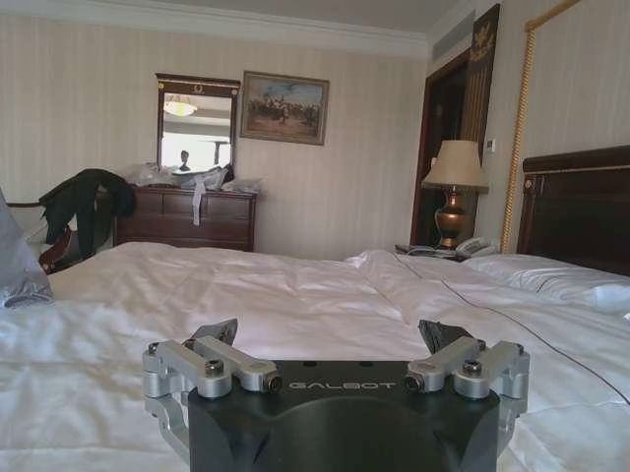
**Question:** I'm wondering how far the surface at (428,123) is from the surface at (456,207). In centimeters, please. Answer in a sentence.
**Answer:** In the real scene, the surface at (456,207) and the surface at (428,123) are separated by 147.5 cm, point to point.

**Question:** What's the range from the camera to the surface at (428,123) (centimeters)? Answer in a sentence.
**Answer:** From the lens, the surface at (428,123) is about 374.0 cm away.

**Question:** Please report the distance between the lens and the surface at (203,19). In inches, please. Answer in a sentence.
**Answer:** The surface at (203,19) is at a depth of 138.7 in.

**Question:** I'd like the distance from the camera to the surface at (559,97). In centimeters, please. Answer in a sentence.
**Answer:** Relative to the camera, the surface at (559,97) sits at a depth of 199.0 cm.

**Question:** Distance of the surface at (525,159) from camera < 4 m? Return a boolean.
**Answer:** True

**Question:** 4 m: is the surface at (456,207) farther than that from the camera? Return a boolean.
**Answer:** False

